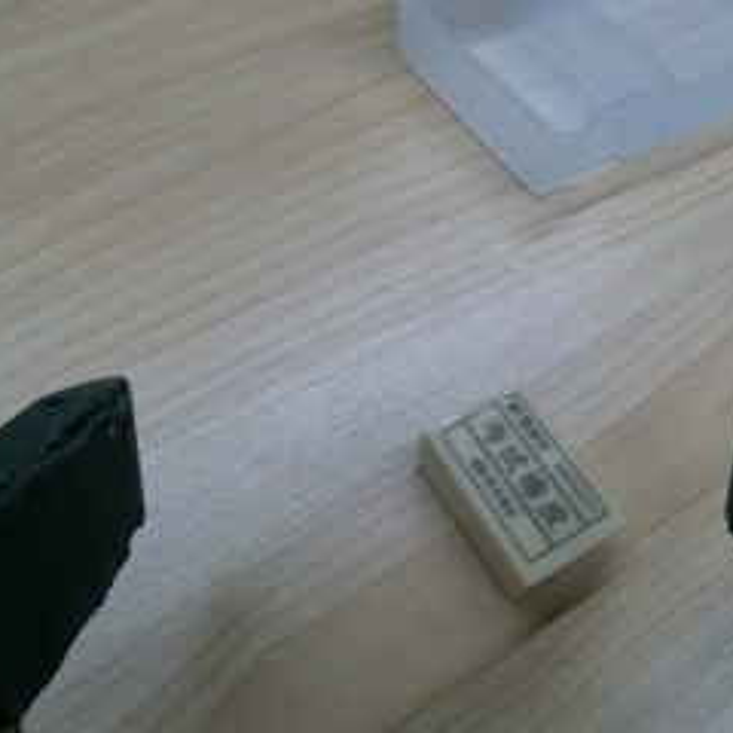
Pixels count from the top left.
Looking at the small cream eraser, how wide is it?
2.2 centimeters
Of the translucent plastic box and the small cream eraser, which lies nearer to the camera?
the small cream eraser
